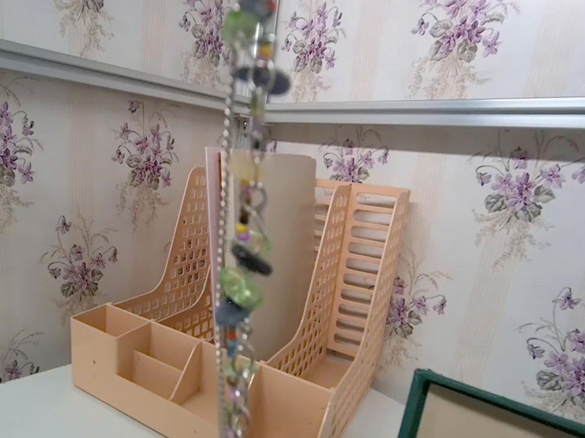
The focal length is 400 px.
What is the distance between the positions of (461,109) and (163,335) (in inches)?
17.82

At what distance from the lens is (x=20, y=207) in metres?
0.489

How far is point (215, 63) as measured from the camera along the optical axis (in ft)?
2.360

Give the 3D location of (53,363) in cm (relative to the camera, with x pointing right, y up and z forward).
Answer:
(-37.0, -20.8, 54.6)

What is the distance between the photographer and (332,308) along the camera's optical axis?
671 mm

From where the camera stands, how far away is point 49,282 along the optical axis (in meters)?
0.532

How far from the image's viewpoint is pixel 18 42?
18.27 inches

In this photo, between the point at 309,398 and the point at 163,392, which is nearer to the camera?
the point at 309,398

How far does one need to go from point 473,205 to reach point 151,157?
18.76 inches

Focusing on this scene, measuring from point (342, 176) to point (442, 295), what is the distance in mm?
233

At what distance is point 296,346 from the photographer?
0.541 metres

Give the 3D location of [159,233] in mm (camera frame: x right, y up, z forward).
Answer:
(-237, -23, 682)

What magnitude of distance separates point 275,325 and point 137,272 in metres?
0.276

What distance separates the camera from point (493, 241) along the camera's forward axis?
0.589 meters

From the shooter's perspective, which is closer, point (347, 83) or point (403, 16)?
point (403, 16)

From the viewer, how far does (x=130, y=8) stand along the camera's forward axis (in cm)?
58.1

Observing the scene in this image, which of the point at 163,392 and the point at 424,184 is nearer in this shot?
the point at 163,392
